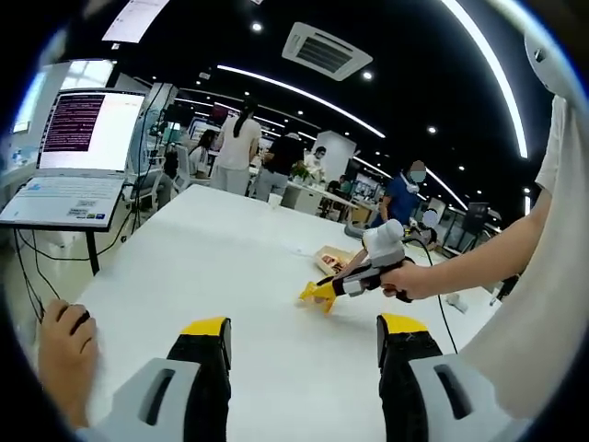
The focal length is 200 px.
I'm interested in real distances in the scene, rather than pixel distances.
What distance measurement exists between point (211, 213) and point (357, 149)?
568.2 cm

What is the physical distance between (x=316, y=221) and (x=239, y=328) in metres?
0.917

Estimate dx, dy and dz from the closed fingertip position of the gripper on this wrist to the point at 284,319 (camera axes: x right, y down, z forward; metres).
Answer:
(-0.026, 0.117, 0.200)

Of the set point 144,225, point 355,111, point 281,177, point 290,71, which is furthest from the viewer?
point 355,111

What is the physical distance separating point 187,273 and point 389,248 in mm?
381

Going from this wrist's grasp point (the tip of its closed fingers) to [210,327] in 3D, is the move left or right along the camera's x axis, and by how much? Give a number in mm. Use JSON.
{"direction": "left", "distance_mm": 44}

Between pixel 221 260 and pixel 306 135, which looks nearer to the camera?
pixel 221 260

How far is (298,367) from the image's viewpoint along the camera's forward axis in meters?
0.231

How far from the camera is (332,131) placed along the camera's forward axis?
536.0 cm

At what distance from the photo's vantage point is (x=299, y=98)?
4.184 meters

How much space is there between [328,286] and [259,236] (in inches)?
14.38

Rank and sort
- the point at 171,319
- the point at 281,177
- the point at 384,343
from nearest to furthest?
the point at 384,343, the point at 171,319, the point at 281,177

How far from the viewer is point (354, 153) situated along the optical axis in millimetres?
5464

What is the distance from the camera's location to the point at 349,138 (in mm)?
5309

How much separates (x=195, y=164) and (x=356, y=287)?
6.978ft

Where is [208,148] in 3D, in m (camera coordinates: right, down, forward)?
(-1.082, -0.924, 1.979)

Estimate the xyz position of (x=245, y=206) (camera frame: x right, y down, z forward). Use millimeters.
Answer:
(-265, -99, 910)

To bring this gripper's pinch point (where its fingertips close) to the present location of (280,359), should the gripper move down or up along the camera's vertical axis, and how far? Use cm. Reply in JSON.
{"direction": "down", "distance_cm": 14.3}

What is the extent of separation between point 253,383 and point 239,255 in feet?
1.104

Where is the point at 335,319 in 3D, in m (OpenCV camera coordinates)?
(0.073, 0.192, 0.368)

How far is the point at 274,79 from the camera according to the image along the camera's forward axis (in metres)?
2.913

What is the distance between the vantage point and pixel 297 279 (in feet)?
1.555

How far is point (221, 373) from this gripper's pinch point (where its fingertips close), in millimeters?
73

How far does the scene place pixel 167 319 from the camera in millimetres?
216

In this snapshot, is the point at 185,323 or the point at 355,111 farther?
the point at 355,111

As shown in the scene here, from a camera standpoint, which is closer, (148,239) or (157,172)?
(148,239)

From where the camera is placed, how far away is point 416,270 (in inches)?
11.48
